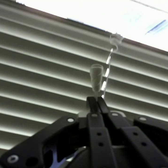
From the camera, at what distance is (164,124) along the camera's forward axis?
121mm

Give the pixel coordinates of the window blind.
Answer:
[19,81]

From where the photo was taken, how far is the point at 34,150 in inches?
3.49

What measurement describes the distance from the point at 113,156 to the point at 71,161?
0.023m

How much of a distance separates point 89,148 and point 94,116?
4.0 cm

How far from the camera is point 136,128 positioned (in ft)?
0.351

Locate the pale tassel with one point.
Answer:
[96, 76]

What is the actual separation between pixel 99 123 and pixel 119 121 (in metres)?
0.016

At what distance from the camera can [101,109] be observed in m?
0.142

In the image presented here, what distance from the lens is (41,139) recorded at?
0.097 m

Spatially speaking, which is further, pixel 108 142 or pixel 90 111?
pixel 90 111

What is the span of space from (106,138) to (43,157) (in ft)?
0.117

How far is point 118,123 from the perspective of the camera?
0.388 ft

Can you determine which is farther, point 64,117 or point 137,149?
point 64,117

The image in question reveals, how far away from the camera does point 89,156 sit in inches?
3.28

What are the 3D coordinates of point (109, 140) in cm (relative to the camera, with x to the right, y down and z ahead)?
(1.4, 3.1, 9.4)

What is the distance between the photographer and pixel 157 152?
8.5cm

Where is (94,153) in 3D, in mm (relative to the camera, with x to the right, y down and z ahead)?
(5, 33, 82)

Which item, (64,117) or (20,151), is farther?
(64,117)

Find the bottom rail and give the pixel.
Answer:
[143, 45]
